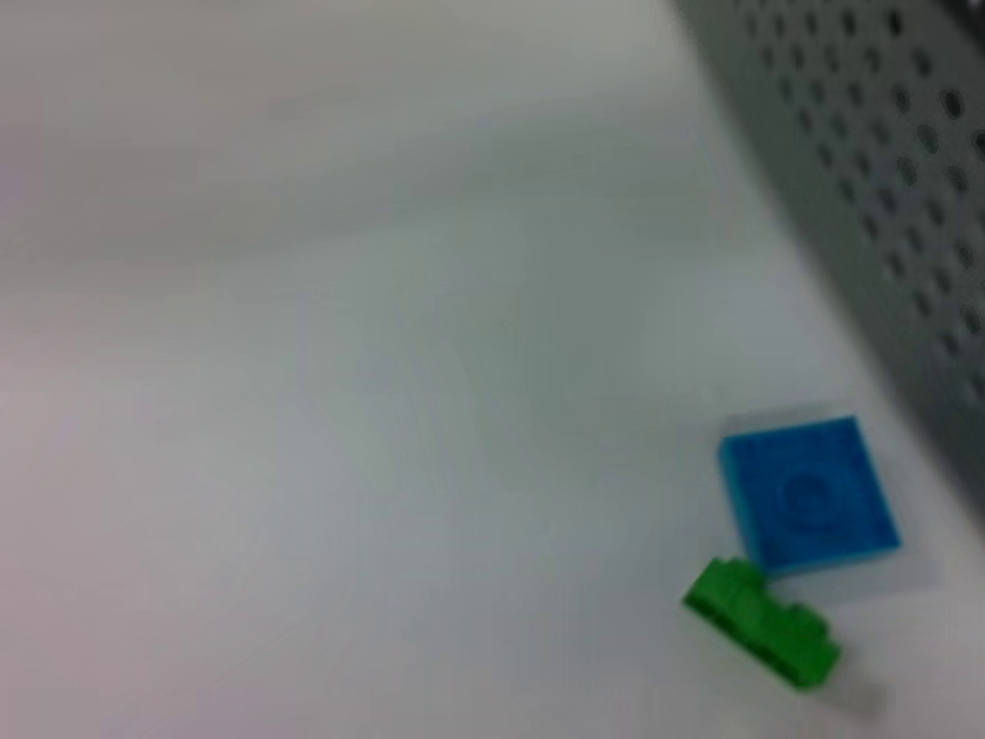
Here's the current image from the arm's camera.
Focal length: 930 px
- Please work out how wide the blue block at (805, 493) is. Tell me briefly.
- I'd say 1.3in.
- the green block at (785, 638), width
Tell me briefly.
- Just about 0.5in.
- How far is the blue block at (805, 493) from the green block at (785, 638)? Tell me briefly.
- That's roughly 1.4in.
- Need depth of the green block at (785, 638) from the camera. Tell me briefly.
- 7.7in, roughly.
